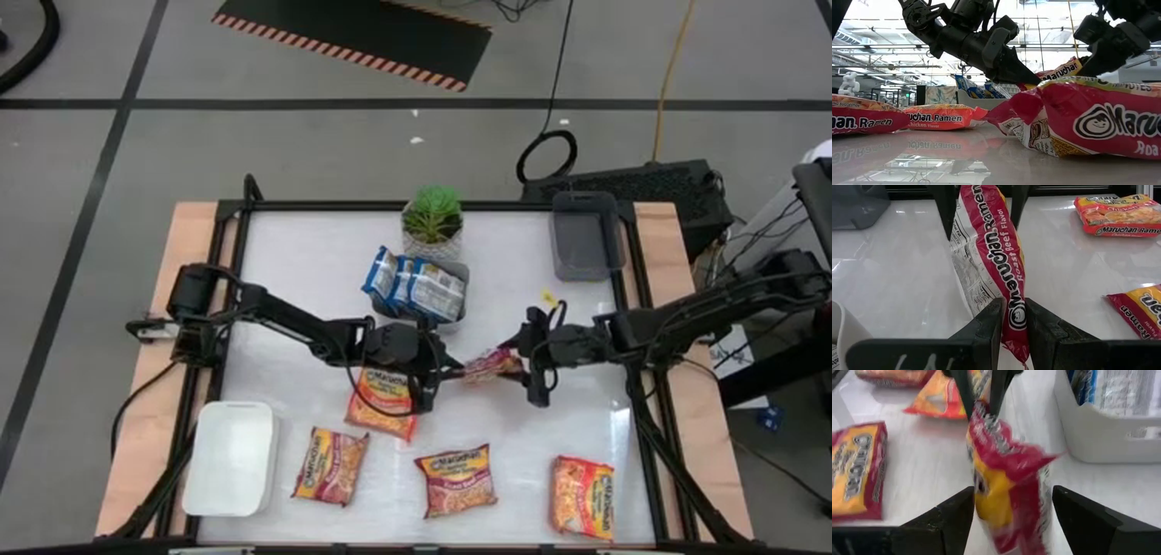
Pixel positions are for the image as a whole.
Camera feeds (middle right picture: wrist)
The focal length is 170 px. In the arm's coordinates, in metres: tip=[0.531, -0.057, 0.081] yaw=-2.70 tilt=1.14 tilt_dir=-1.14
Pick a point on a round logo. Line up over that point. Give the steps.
Round logo: at (1015, 320)
Spot straight below the gripper: (1013, 308)
Gap right in the picture ≈ 0.000 m
Gap up in the picture ≈ -0.014 m
Picture right, in the arm's axes = (cos(yaw), sin(yaw)) = (cos(-2.70), sin(-2.70)) = (-0.904, -0.427)
Picture up, in the arm's axes = (-sin(yaw), cos(yaw)) = (0.427, -0.904)
Move = gap right × picture right + gap up × picture up = 0.000 × (-0.904, -0.427) + (-0.014) × (0.427, -0.904) = (-0.006, 0.013) m
Target = tip + move = (0.531, -0.057) + (-0.006, 0.013) = (0.525, -0.044) m
Distance to move = √((-0.006)² + 0.013²) = 0.014 m
Lined up before the move (within 0.02 m)? 0.014 < 0.02, so yes
